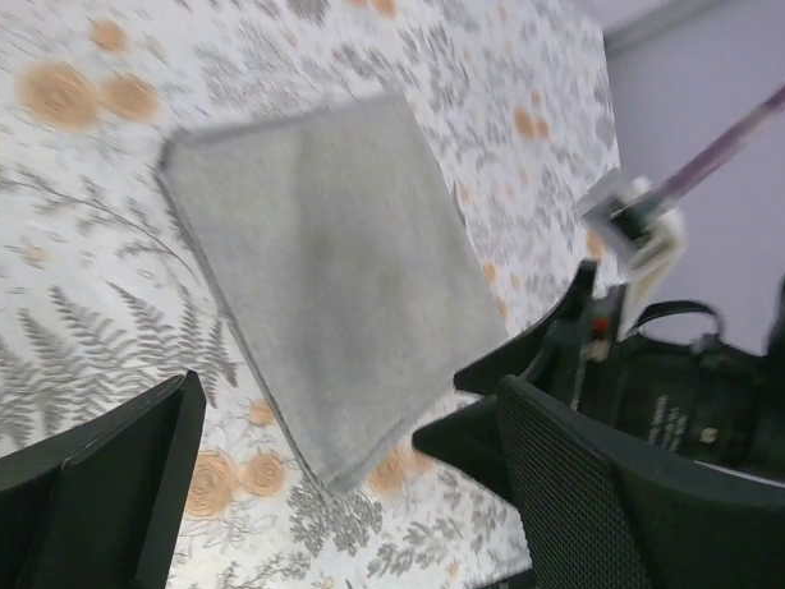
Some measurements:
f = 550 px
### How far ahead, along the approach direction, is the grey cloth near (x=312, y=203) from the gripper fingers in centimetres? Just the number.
25

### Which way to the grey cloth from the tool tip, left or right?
left

